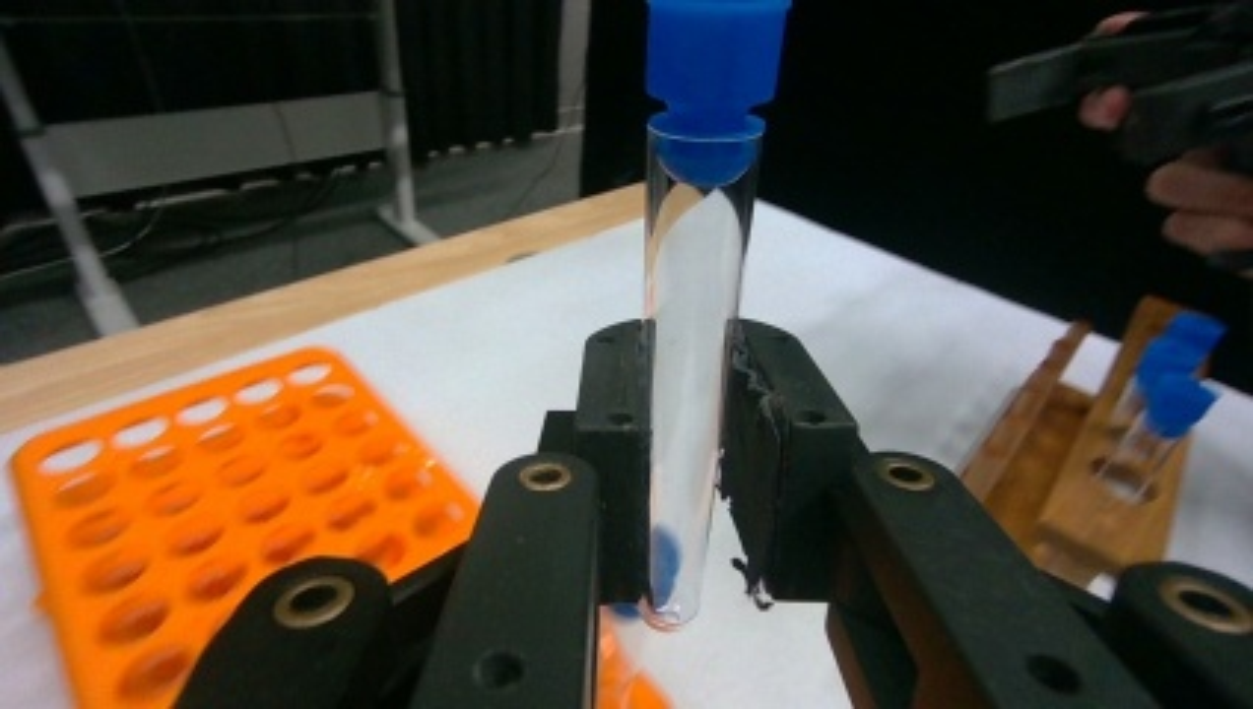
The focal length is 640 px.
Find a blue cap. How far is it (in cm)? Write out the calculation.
Position in the image: (1180, 400)
Edge pixels: (1151, 426), (1194, 383)
Size in the image = sqrt((1194 - 1151)^2 + (426 - 383)^2) = 61 px
True size: about 1.9 cm
Distance = focal length * true size / size in the image = 640 * 1.9 / 61 = 19.9 cm
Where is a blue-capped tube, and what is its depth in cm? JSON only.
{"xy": [716, 36], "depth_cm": 5.8}
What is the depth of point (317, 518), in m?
0.231
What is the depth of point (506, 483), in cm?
7.1
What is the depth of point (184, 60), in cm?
160.2
